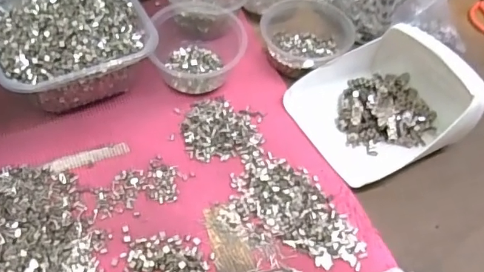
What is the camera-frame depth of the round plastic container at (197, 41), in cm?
57.0
